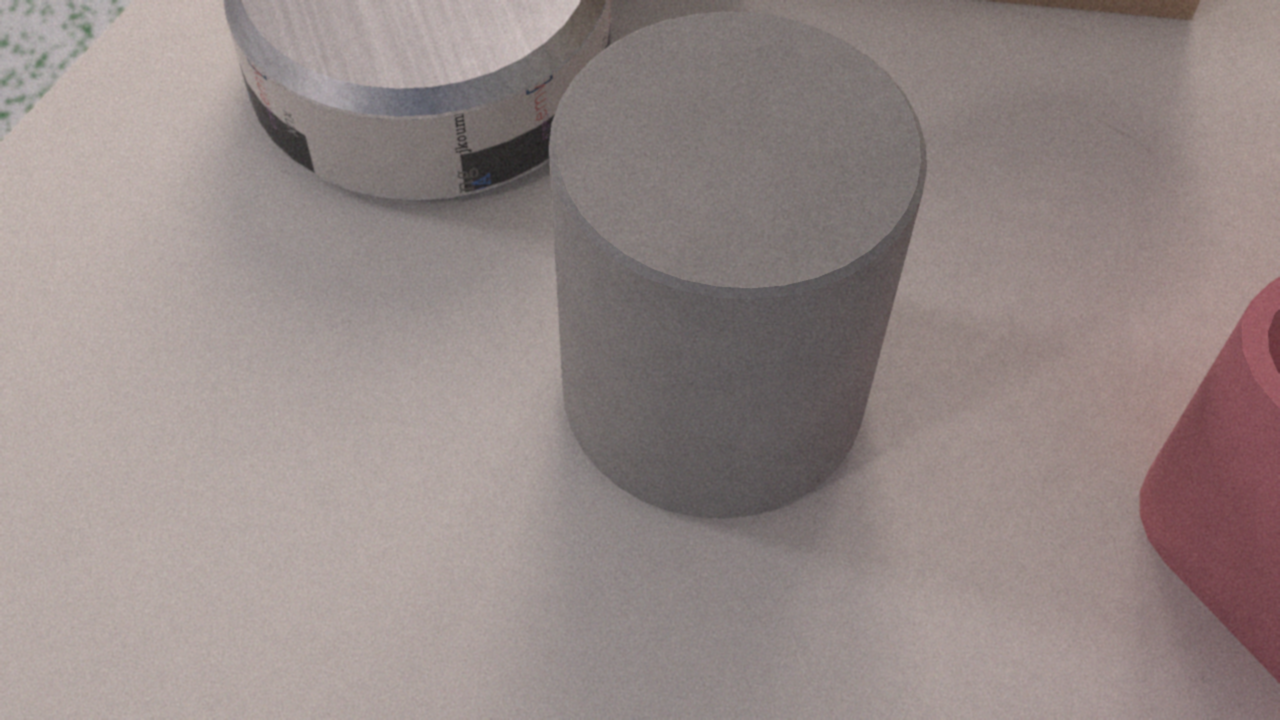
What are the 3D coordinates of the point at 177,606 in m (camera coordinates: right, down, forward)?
(-0.087, 0.046, 0.283)

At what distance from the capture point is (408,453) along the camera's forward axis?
302 millimetres

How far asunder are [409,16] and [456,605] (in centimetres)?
12.5

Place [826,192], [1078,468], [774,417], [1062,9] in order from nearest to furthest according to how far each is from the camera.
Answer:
[826,192]
[774,417]
[1078,468]
[1062,9]

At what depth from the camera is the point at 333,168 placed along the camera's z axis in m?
0.329

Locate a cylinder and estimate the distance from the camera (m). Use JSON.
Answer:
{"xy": [728, 255], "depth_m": 0.235}

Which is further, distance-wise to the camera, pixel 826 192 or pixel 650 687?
pixel 650 687

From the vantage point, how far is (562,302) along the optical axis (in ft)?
0.887

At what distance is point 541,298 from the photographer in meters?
0.323

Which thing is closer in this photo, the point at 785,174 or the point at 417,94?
the point at 785,174

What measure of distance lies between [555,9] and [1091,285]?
0.426ft

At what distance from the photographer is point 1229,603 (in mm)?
279

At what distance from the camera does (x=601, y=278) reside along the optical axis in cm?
24.3

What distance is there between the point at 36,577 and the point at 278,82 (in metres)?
0.110

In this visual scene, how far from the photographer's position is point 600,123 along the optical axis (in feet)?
0.819

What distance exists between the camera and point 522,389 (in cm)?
31.1

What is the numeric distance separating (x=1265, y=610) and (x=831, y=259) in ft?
0.355

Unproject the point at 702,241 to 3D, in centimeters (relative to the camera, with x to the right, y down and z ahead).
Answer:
(1.0, -1.9, 23.7)
